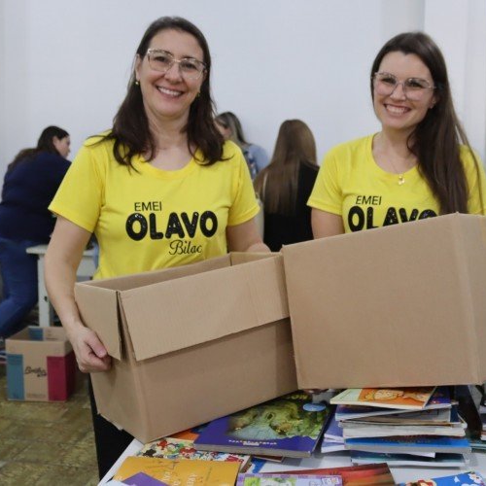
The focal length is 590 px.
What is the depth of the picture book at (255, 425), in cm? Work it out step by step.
Edge pixels: (200, 429), (321, 436)
Real span ≈ 21.2 cm
Apparent span = √((321 - 200)² + (436 - 429)²) = 121 px
Depth = focal length · real span / apparent span = 590 · 21.2 / 121 = 103.4 cm
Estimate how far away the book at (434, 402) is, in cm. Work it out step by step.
Edge pixels: (335, 418), (454, 395)
Real span ≈ 20.0 cm
Apparent span = √((454 - 335)² + (418 - 395)²) = 121 px
Depth = focal length · real span / apparent span = 590 · 20.0 / 121 = 97.5 cm
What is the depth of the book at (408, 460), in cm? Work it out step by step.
Edge pixels: (350, 458), (466, 461)
Real span ≈ 19.5 cm
Apparent span = √((466 - 350)² + (461 - 458)²) = 116 px
Depth = focal length · real span / apparent span = 590 · 19.5 / 116 = 99.2 cm
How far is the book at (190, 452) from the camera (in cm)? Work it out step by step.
Edge pixels: (143, 445), (250, 459)
Real span ≈ 18.0 cm
Apparent span = √((250 - 143)² + (459 - 445)²) = 108 px
Depth = focal length · real span / apparent span = 590 · 18.0 / 108 = 98.3 cm
